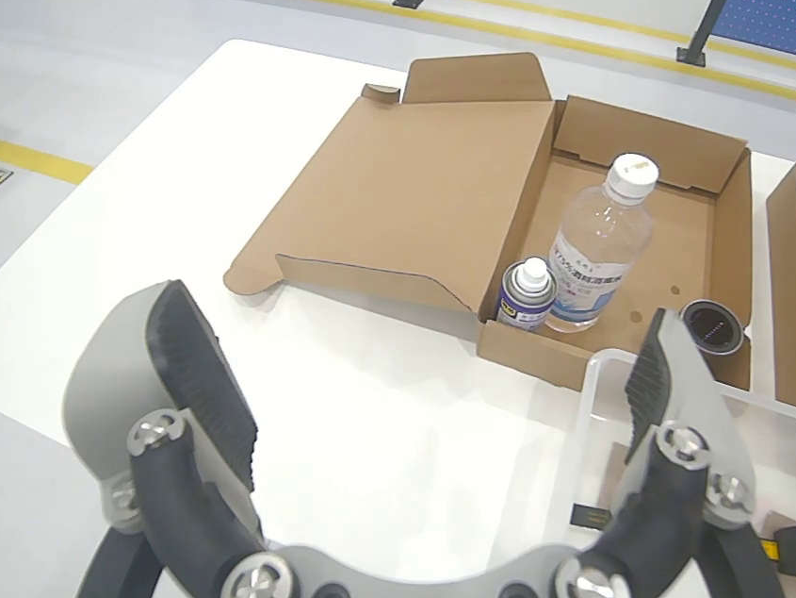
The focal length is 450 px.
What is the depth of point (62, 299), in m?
0.455
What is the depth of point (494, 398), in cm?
40.0
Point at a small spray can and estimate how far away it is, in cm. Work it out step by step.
Position in the image: (527, 286)
Edges: (501, 286), (554, 298)
Size in the image = sqrt((554 - 501)^2 + (298 - 286)^2) = 54 px
Physical size: about 4.1 cm
Depth = focal length * physical size / size in the image = 450 * 4.1 / 54 = 34.2 cm
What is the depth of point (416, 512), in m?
0.352
